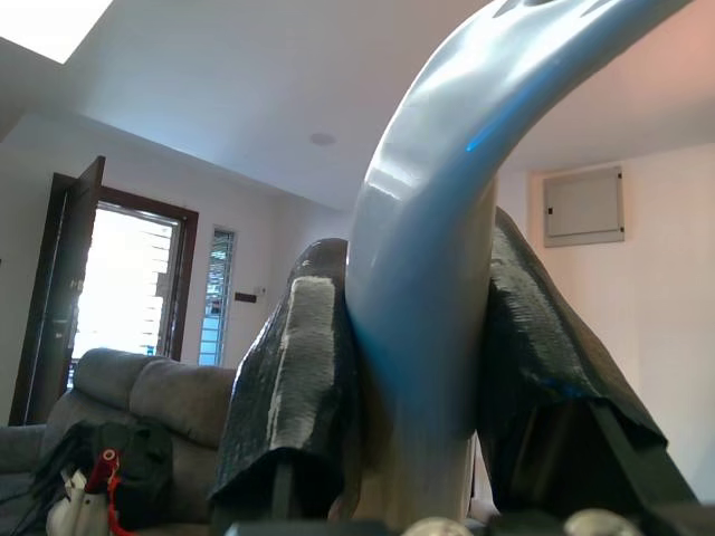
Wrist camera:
est. distance the point at 378,367 to the point at 75,501 (cm):
121
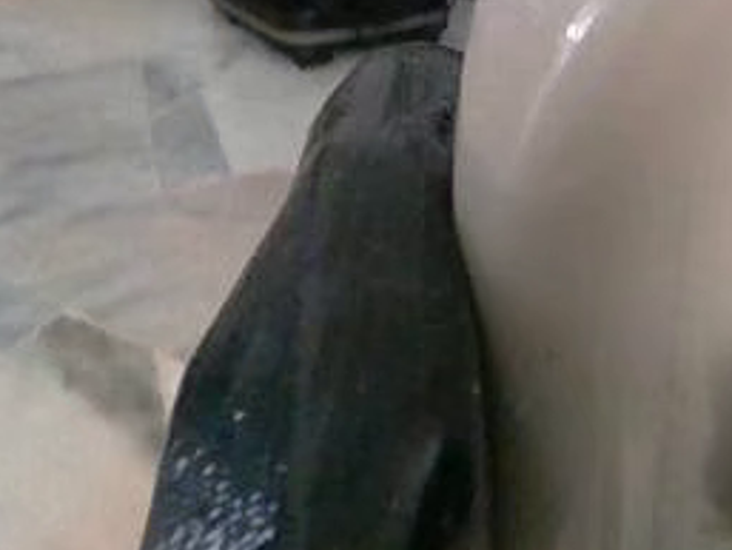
est. distance the point at 4,320 to the point at 585,329 (cm):
112
